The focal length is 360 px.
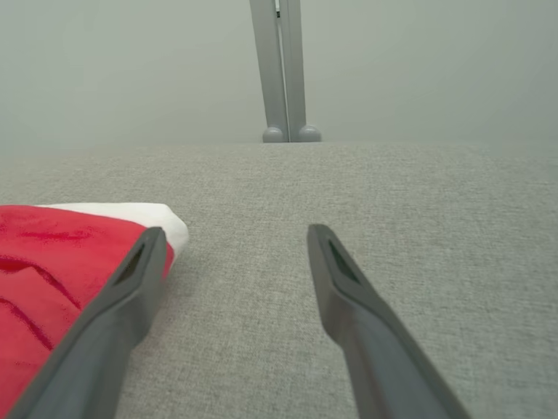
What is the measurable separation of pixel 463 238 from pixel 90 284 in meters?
0.20

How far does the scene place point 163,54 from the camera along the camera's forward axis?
23.87 inches

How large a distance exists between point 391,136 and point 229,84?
0.29m

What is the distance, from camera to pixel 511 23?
499mm

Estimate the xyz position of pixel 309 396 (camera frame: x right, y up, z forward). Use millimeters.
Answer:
(12, -77, 151)

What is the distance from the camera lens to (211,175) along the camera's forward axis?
0.30 m

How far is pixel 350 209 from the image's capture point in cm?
24.5

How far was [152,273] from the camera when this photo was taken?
88 millimetres

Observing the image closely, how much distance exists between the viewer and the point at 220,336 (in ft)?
0.57

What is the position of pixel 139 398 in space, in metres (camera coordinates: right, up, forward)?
(-0.062, -0.085, 0.153)

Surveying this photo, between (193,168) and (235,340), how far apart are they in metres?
0.18

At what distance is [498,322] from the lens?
0.17 m

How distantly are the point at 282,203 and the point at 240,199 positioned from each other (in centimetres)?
3.2

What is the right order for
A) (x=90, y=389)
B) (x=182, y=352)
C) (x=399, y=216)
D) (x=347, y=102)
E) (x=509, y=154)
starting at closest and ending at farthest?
(x=90, y=389) < (x=182, y=352) < (x=399, y=216) < (x=509, y=154) < (x=347, y=102)

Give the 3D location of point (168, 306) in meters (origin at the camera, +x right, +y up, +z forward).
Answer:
(-0.061, -0.054, 0.192)

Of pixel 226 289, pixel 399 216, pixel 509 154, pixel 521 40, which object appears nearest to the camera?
pixel 226 289

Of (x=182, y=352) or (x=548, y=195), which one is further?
(x=548, y=195)

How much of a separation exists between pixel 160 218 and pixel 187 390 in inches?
3.32

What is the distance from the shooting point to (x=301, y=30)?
0.55m

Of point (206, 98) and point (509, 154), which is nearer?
point (509, 154)

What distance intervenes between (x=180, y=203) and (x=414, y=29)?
43.7 centimetres

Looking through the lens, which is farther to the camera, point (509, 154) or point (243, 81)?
point (243, 81)

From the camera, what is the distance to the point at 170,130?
0.70 metres
